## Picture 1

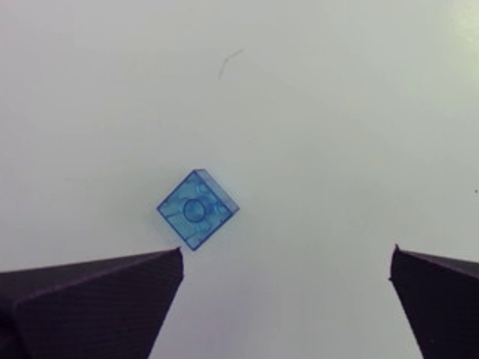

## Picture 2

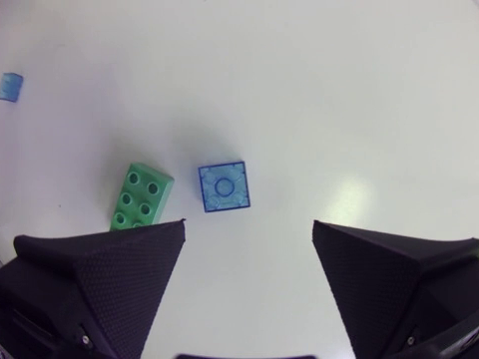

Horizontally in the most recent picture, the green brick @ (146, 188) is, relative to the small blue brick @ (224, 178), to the left.
